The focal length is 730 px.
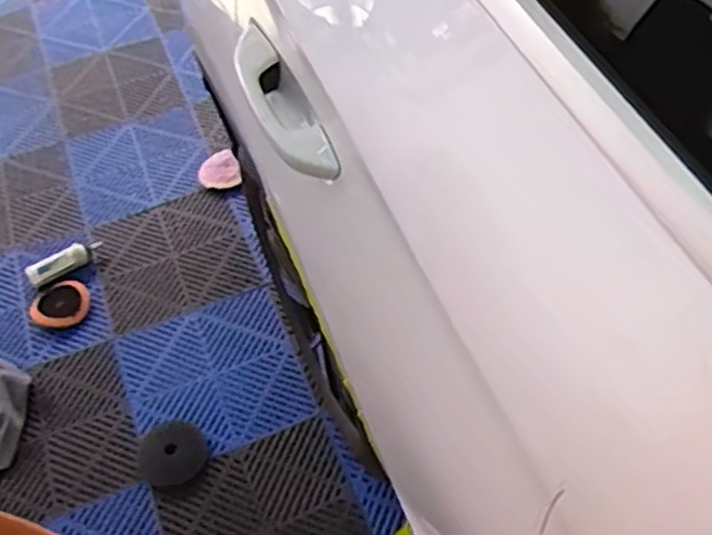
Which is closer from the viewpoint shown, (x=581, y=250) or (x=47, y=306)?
(x=581, y=250)

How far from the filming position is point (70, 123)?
2.321 m

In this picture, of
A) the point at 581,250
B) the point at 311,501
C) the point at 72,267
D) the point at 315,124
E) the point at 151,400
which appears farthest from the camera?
the point at 72,267

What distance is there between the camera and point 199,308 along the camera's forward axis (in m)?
1.769

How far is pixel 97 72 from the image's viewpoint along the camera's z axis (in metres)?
2.260

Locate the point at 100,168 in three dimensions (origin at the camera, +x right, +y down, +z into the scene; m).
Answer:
(-0.721, -0.279, 2.066)

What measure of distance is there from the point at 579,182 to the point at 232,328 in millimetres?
1078

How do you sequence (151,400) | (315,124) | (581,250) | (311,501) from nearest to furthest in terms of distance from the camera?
(315,124), (581,250), (311,501), (151,400)

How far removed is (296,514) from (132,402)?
455 mm

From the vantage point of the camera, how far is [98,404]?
163.2 centimetres

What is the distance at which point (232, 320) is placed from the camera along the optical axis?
5.768 feet

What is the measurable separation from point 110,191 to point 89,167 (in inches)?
3.86

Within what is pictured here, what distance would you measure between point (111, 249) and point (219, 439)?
0.620m

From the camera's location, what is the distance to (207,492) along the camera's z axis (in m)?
1.486

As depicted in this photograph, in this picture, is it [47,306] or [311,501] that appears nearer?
[311,501]

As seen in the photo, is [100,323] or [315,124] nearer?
[315,124]

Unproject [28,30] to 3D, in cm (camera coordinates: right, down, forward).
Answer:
(-108.3, -78.2, 242.2)

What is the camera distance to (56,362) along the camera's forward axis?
168.1 cm

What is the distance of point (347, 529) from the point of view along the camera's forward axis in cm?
145.5

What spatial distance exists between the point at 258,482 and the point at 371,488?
0.236 m

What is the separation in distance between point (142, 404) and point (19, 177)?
873 millimetres

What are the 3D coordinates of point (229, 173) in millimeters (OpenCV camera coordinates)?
(-349, -257, 2015)

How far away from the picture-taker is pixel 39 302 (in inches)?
69.37
